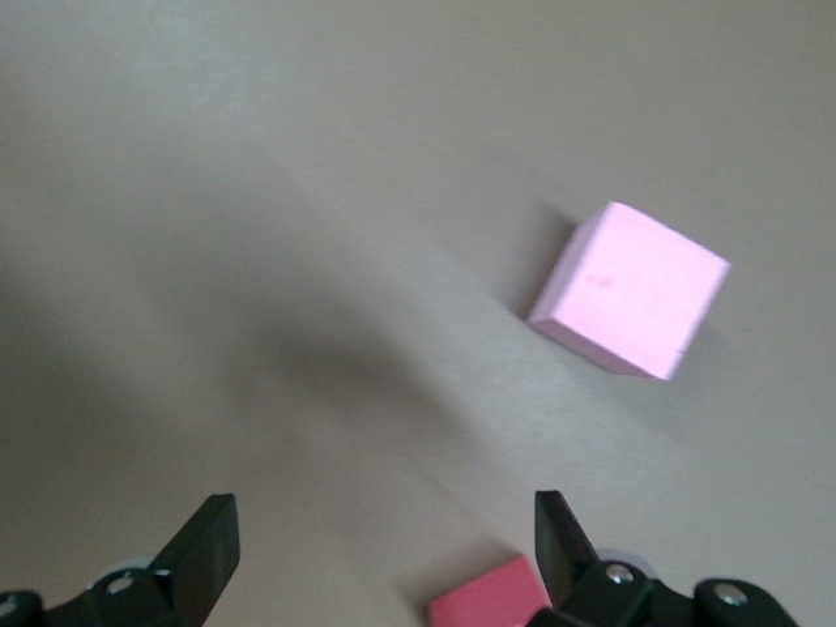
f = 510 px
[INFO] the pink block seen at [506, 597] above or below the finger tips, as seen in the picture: below
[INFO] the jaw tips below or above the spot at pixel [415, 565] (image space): above
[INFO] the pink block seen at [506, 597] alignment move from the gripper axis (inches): right: 2.1; down: 3.4
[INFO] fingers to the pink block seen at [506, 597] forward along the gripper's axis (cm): 7.2
